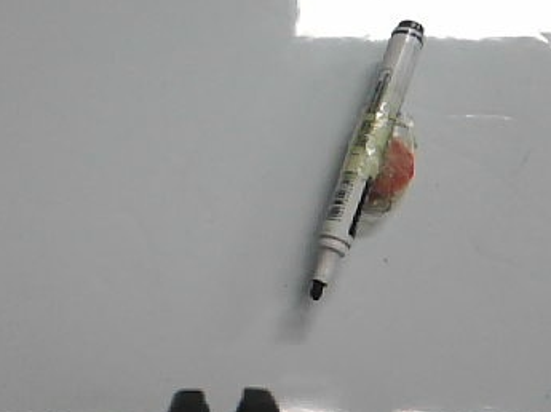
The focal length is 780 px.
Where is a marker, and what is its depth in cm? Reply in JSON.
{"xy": [368, 147], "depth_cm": 33.9}
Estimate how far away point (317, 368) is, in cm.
33.3
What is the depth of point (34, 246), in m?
0.35
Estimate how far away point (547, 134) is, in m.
0.37
